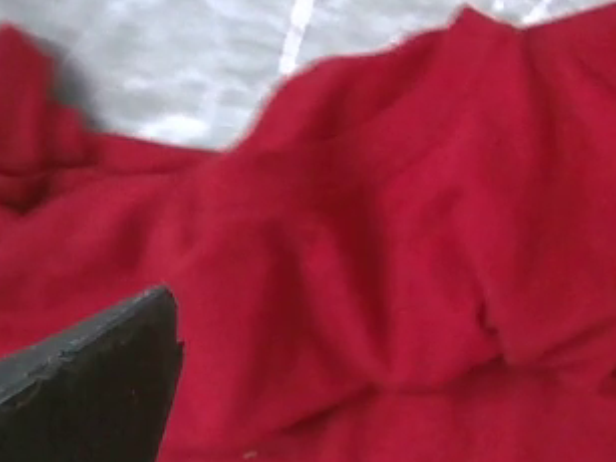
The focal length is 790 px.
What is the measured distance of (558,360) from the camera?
0.259 metres

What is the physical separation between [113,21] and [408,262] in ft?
0.736

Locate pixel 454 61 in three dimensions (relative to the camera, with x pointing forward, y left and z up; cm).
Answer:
(30.5, -5.8, 6.7)

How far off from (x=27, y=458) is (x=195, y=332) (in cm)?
21.3

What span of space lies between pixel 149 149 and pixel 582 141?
0.215 metres

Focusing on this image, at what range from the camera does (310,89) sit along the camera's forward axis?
322mm

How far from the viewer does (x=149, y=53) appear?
0.411m

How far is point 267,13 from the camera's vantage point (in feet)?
1.251

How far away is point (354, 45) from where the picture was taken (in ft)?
1.173

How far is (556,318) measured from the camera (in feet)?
0.825

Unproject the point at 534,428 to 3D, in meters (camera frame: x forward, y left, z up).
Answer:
(0.296, -0.087, -0.076)

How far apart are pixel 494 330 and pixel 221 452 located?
149mm

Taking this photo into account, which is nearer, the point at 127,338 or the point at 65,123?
the point at 127,338

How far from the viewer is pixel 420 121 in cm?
30.8

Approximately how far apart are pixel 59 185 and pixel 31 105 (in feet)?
0.160

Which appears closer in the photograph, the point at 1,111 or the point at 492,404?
the point at 492,404

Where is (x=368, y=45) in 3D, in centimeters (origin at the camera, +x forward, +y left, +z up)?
(35.4, -2.8, 8.4)

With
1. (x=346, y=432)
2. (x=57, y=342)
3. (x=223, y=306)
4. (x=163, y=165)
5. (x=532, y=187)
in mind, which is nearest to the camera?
(x=57, y=342)

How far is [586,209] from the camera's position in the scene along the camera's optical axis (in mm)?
258

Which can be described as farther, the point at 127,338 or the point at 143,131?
the point at 143,131

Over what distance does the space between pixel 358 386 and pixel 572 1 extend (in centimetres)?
18.1

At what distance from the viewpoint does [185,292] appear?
1.024 ft

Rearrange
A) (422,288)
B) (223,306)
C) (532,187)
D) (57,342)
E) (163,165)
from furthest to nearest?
(163,165)
(223,306)
(422,288)
(532,187)
(57,342)
